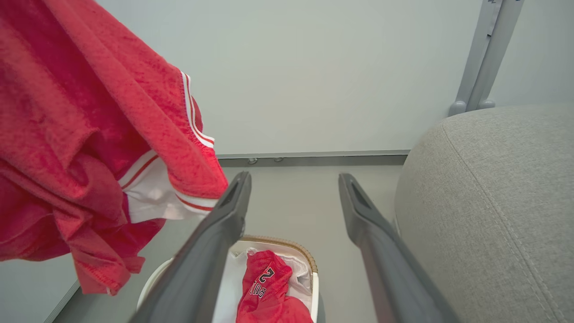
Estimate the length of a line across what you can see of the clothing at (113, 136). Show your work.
Physical size ≈ 21.9 cm
Edges: (113, 18), (113, 294)
Size in the image = 294 - 18 = 276 px
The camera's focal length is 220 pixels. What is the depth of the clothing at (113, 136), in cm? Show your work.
Depth = focal length · physical size / size in the image = 220 · 21.9 / 276 = 17.5 cm
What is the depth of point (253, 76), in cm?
63.4
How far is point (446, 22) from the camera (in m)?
0.484
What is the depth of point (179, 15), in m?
0.559
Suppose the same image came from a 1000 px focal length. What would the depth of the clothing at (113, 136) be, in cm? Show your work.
Depth = focal length · physical size / size in the image = 1000 · 21.9 / 276 = 79.3 cm
